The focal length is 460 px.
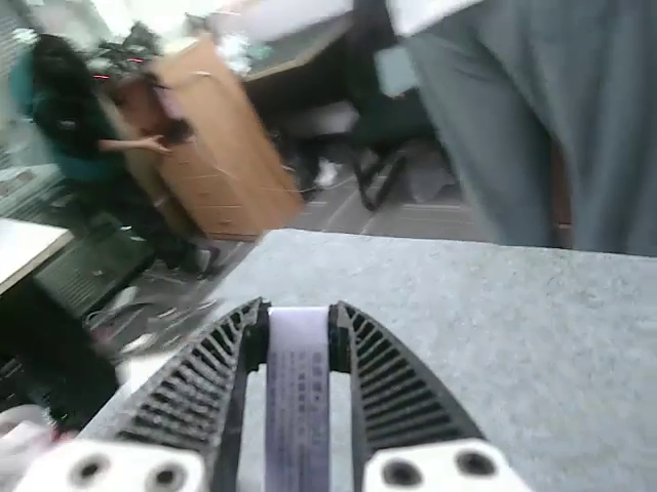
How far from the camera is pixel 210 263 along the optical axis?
2.290 m

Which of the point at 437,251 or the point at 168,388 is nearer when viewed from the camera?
the point at 168,388

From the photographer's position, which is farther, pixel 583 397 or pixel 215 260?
pixel 215 260

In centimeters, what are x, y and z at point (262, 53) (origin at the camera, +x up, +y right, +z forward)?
(84.7, -27.7, 213.4)

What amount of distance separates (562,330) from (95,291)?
2.516 meters

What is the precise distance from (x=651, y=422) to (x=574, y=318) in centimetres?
11.2

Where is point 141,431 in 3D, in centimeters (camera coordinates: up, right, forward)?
(-3.4, -3.3, 8.4)

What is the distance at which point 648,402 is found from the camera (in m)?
0.347

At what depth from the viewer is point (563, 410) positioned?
0.369m

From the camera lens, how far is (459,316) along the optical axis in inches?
19.25

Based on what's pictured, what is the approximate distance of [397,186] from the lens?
2.085 m

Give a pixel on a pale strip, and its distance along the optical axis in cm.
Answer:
(297, 399), 12.0 cm

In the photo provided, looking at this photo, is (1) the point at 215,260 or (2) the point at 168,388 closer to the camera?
(2) the point at 168,388

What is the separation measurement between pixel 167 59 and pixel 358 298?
1.558m

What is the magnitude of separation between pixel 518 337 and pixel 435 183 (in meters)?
1.494

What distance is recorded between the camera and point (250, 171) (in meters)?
2.115

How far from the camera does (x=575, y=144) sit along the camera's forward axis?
0.599 m

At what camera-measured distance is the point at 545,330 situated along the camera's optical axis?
43.2cm
